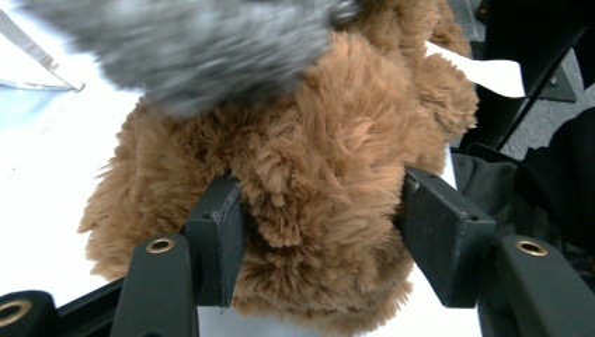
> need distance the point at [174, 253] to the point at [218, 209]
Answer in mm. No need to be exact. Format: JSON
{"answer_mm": 14}
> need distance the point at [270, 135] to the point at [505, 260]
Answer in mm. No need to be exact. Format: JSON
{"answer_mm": 71}
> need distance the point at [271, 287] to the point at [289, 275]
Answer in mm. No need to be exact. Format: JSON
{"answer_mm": 8}
